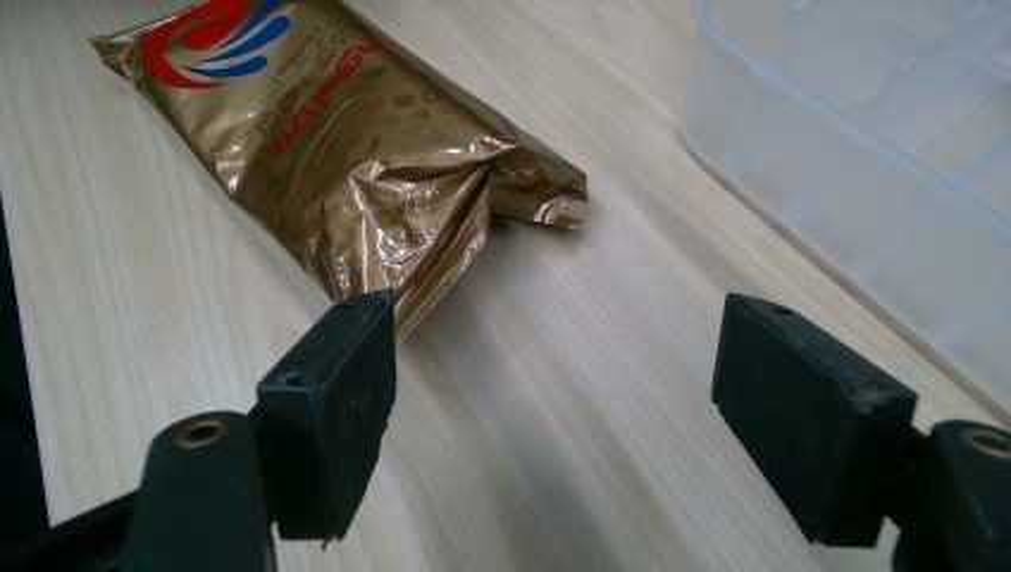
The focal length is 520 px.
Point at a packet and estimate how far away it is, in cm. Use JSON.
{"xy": [356, 151], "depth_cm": 15.0}
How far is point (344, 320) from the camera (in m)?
0.083
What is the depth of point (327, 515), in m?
0.068
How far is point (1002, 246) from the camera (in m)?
0.107
